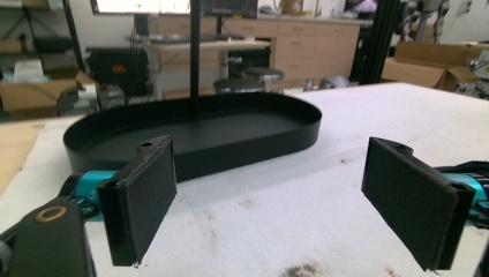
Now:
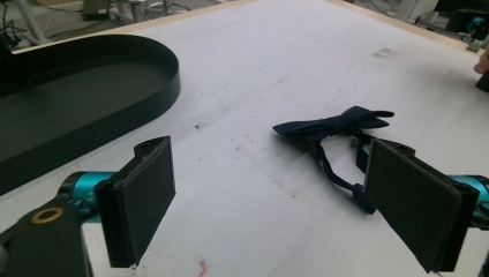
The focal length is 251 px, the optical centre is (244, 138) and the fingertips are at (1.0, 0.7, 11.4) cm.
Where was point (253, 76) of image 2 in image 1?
[384, 133]
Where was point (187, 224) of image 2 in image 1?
[359, 233]
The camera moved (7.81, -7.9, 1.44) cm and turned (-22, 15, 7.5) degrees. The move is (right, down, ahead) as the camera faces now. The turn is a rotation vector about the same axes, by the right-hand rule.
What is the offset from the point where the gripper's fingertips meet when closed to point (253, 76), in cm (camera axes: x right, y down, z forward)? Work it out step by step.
Same point in image 1: (384, 133)
Lens distortion: small
With the camera's turn undone = (384, 133) rotated by (22, -15, -7.5) degrees = (308, 22)
Parallax in x = 308 - 253 = 55 px
Pixels from centre = 308 - 244 = 64 px
Depth = (focal length * move right - pixels from centre * move ahead) / parallax = (251 * 7.81 - 64 * 1.44) / 55 = (1960.31 - 92.16) / 55 = 1868.15 / 55 = 34.0 cm
Right of the camera = (x - centre x) * depth / focal length = (253 - 244) * 34.0 / 251 = 1.2 cm
Down from the camera = (y - centre y) * depth / focal length = (76 - 138) * 34.0 / 251 = -8.4 cm
Offset = (right, down, depth) - fingertips = (1.2, -8.4, 34.0) - (1.0, 0.7, 11.4) = (0.2, -9.1, 22.6) cm
Between the fingers? no
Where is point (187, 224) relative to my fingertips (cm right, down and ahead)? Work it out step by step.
Same point in image 1: (359, 233)
Lens distortion: small
With the camera's turn undone = (359, 233) rotated by (22, -15, -7.5) degrees = (286, 119)
Parallax in y = 119 - 224 = -105 px
Pixels from centre = 119 - 138 = -19 px
Depth = (focal length * move down - pixels from centre * move ahead) / parallax = (251 * (-7.9) - (-19) * 1.44) / (-105) = (-1982.9 - (-27.36)) / (-105) = -1955.54 / (-105) = 18.6 cm
Right of the camera = (x - centre x) * depth / focal length = (187 - 244) * 18.6 / 251 = -4.2 cm
Down from the camera = (y - centre y) * depth / focal length = (224 - 138) * 18.6 / 251 = 6.4 cm
Offset = (right, down, depth) - fingertips = (-4.2, 6.4, 18.6) - (1.0, 0.7, 11.4) = (-5.2, 5.7, 7.2) cm
Between the fingers? no
